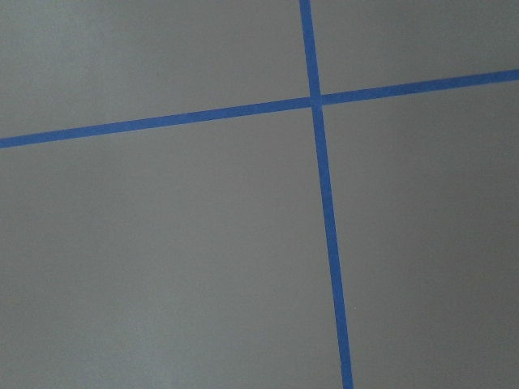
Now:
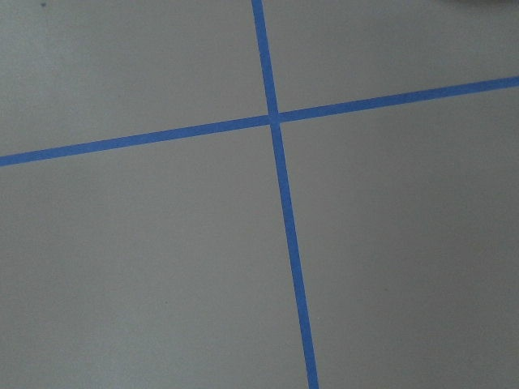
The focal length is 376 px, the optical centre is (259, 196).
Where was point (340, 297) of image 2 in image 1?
[378, 288]
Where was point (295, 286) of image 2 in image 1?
[332, 275]
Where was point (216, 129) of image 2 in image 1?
[255, 110]
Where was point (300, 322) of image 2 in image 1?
[335, 312]
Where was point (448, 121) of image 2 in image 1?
[501, 108]
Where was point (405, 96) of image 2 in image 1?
[457, 80]
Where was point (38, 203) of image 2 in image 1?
[74, 181]
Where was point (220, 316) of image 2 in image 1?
[254, 302]
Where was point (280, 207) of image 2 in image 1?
[320, 193]
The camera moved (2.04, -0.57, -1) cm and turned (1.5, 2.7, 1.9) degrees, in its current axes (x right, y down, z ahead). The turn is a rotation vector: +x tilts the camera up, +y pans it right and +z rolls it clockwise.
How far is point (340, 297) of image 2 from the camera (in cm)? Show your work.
Same point in image 1: (378, 288)
Lens distortion: small
Corrected for the turn = (378, 288) rotated by (-1.5, -2.7, -1.9) degrees = (363, 293)
Parallax in x = 363 − 340 = 23 px
Pixels from centre = 363 − 259 = 104 px
Depth = (focal length × move right − pixels from centre × move ahead) ÷ parallax = (376 × 2.04 − 104 × (-1)) ÷ 23 = (767.04 − (-104)) ÷ 23 = 871.04 ÷ 23 = 37.9 cm
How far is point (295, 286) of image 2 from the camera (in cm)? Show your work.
Same point in image 1: (332, 275)
Lens distortion: small
Corrected for the turn = (332, 275) rotated by (-1.5, -2.7, -1.9) degrees = (317, 282)
Parallax in x = 317 − 295 = 22 px
Pixels from centre = 317 − 259 = 58 px
Depth = (focal length × move right − pixels from centre × move ahead) ÷ parallax = (376 × 2.04 − 58 × (-1)) ÷ 22 = (767.04 − (-58)) ÷ 22 = 825.04 ÷ 22 = 37.5 cm
